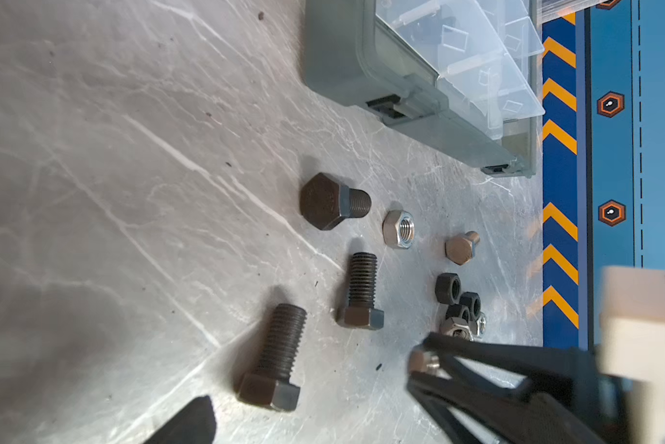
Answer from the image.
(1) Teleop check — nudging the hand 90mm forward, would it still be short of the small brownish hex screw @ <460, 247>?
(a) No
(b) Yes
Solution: (b)
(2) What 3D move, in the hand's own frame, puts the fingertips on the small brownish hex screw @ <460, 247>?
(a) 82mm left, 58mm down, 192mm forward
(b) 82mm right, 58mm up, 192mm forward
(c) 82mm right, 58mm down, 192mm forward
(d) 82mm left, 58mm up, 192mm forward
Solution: (c)
